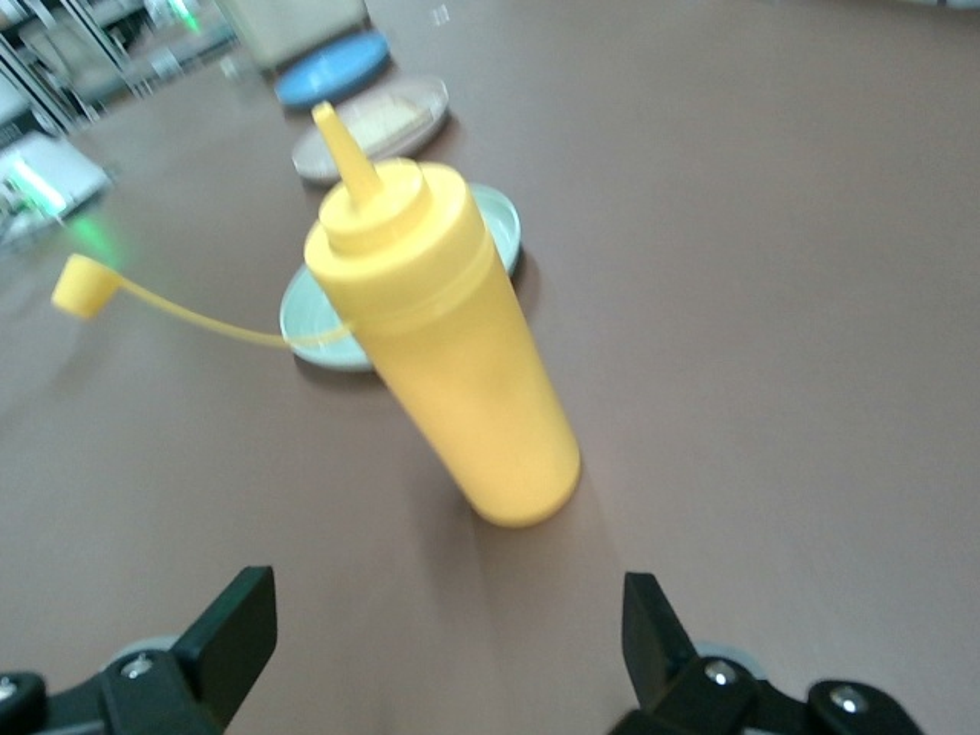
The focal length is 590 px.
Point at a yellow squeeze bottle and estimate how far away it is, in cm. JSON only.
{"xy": [403, 259], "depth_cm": 18.2}
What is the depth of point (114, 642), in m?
0.334
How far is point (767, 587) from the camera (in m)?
0.236
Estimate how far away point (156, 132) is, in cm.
118.0
